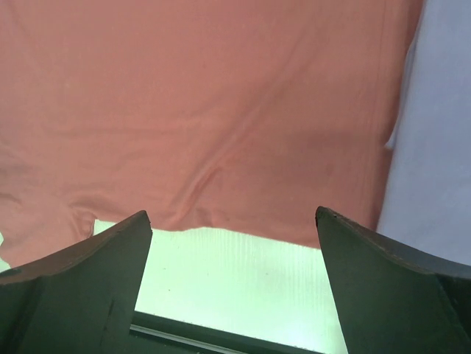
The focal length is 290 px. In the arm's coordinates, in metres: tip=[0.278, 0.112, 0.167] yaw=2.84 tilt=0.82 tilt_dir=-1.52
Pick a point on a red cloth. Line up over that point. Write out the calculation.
Red cloth: pixel (241, 114)
Where the gripper would land: (288, 178)
Gap right in the picture ≈ -0.053 m
Gap up in the picture ≈ 0.066 m
Picture right, in the arm's axes = (cos(yaw), sin(yaw)) = (cos(2.84), sin(2.84)) = (-0.955, 0.297)
Picture up, in the arm's axes = (-sin(yaw), cos(yaw)) = (-0.297, -0.955)
Move = gap right * picture right + gap up * picture up = -0.053 * (-0.955, 0.297) + 0.066 * (-0.297, -0.955) = (0.031, -0.079) m
New position = tip + move = (0.278, 0.112) + (0.031, -0.079) = (0.309, 0.033) m
Distance to move = sqrt(0.031^2 + (-0.079)^2) = 0.085 m
Lined up already (within 0.02 m)? 0.085 >= 0.02, so no
